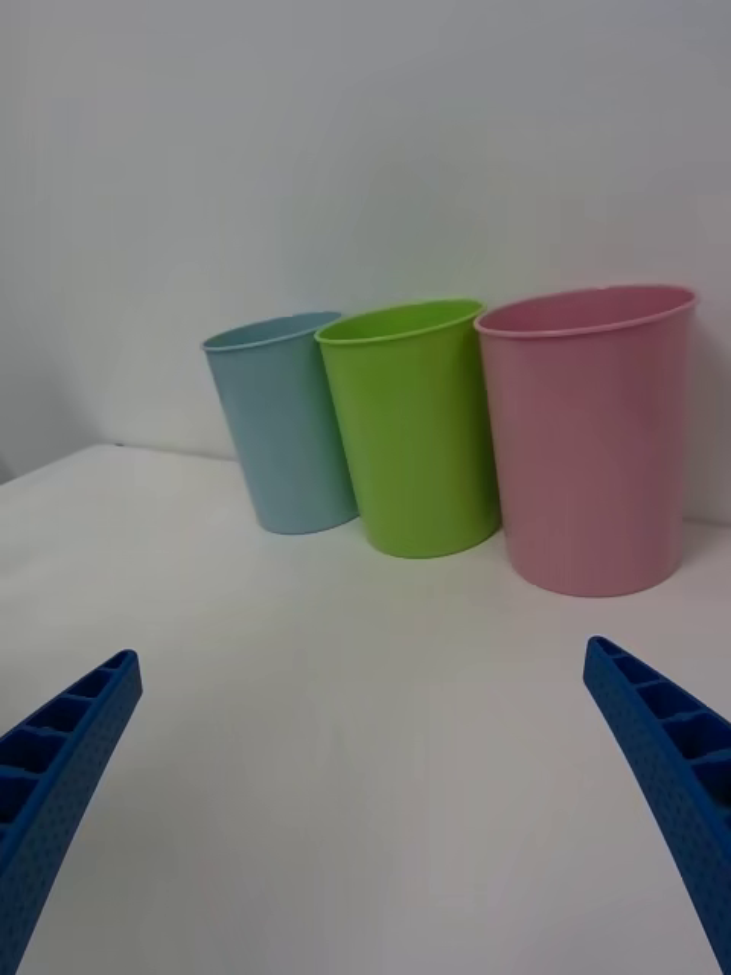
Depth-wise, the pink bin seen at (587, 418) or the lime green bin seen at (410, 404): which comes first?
The pink bin.
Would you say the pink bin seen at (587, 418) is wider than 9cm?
Yes.
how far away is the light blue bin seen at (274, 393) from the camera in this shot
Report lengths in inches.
24.2in.
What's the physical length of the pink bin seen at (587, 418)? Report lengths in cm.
26.4cm.
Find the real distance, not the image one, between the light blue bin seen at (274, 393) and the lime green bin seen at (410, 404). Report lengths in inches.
6.4in.
